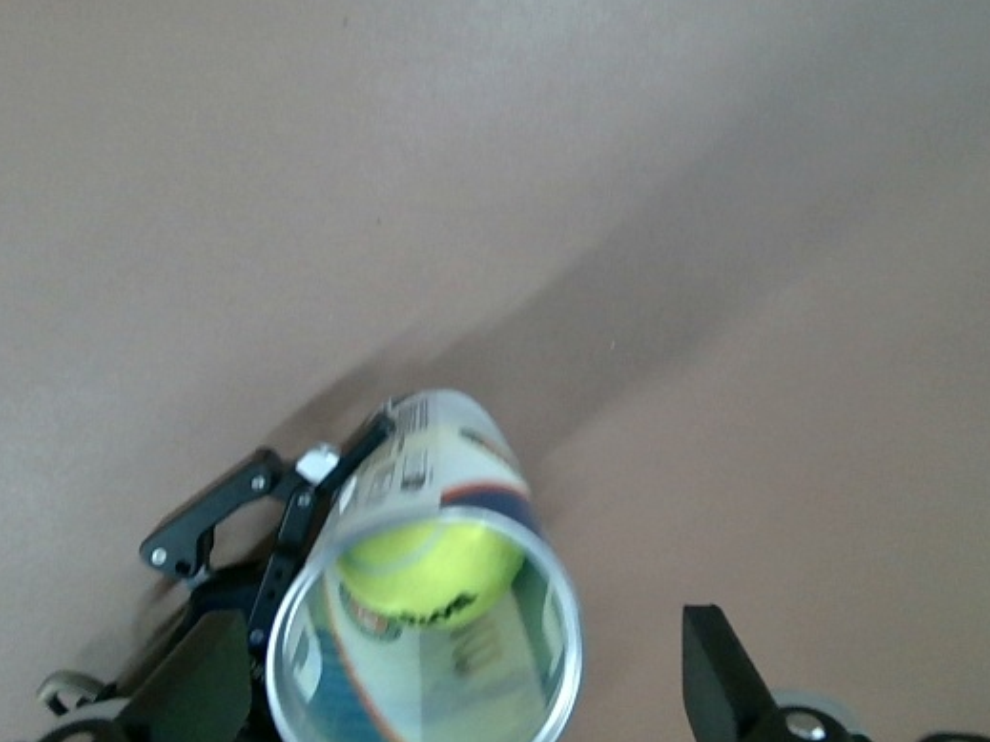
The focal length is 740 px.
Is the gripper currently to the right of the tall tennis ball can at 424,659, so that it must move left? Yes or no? yes
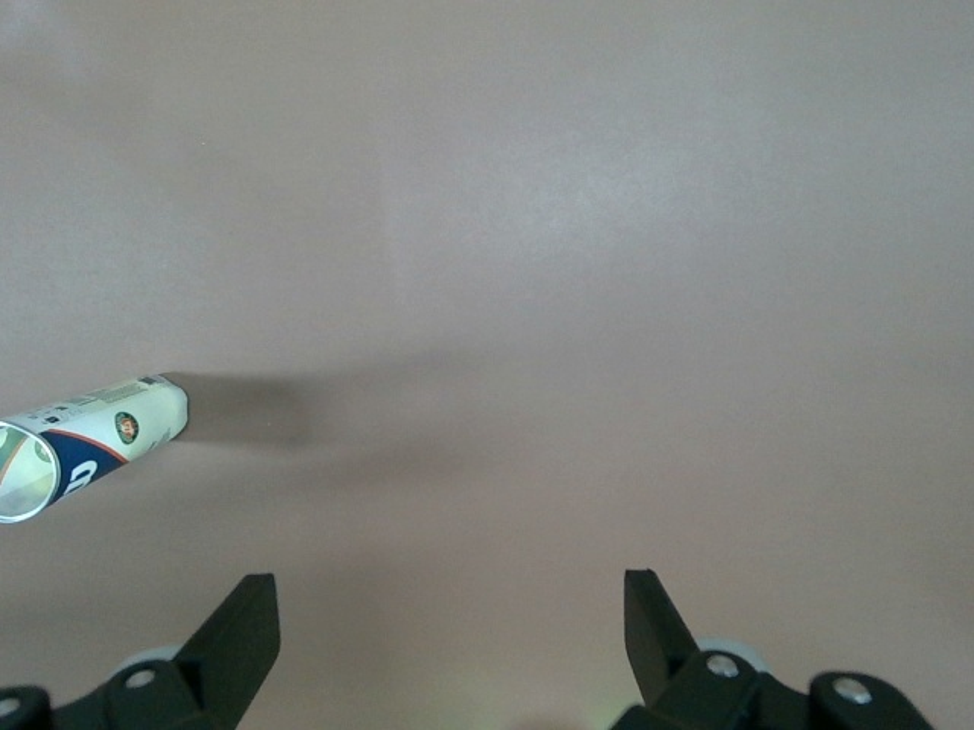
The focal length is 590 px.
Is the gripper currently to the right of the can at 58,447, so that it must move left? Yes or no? yes
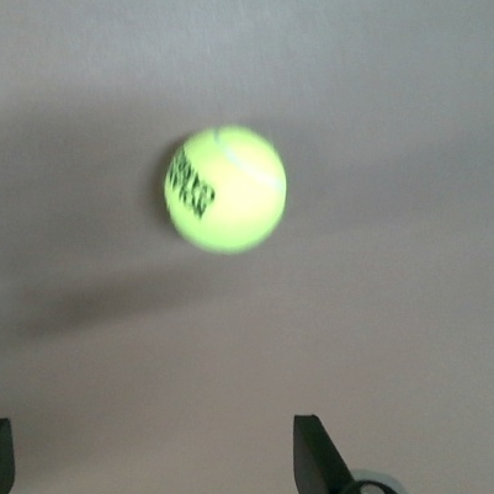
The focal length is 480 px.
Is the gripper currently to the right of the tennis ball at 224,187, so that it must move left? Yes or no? no
